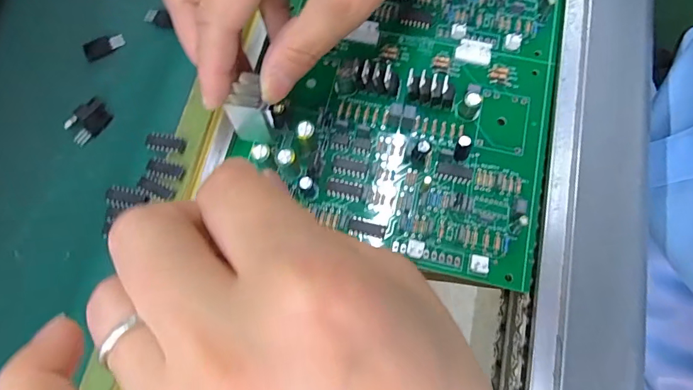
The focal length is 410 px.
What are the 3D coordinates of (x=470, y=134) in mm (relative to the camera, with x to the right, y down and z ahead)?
(68, -33, 223)

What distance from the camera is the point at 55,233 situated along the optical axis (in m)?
0.20

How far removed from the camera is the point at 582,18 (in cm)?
23.3

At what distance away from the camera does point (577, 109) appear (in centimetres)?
21.7

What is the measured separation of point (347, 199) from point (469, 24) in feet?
0.42

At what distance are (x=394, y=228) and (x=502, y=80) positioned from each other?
10.6 cm

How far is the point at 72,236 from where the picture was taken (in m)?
0.20

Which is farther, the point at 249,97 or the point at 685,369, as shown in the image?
the point at 685,369

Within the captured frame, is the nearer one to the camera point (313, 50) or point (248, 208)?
point (248, 208)

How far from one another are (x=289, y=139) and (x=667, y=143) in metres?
0.22

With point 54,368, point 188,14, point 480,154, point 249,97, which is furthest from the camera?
point 480,154

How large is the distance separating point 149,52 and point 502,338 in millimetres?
255

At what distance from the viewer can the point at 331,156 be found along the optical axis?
0.22 meters

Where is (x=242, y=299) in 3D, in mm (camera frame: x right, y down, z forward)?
(-20, 20, 78)

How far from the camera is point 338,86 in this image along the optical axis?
0.23 metres

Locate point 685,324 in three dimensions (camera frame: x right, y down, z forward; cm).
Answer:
(22.8, 8.7, 27.5)

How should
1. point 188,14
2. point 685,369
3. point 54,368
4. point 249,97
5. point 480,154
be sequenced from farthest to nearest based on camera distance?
point 685,369 > point 480,154 > point 249,97 > point 188,14 > point 54,368

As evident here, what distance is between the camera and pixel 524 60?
0.23 meters

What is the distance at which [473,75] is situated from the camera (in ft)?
0.77

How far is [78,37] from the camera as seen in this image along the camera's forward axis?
0.781 ft

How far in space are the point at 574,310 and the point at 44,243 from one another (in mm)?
255

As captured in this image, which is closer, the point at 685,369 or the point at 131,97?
the point at 131,97

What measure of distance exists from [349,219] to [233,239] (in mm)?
123
